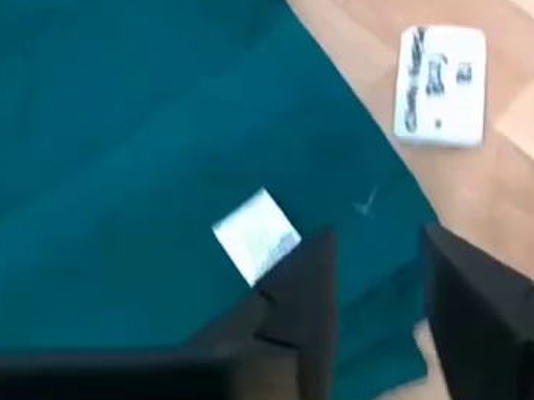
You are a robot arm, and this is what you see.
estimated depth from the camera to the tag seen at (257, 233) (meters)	0.193
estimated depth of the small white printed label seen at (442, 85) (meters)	0.197
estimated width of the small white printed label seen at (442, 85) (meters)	0.036
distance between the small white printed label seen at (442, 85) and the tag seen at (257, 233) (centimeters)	9.5
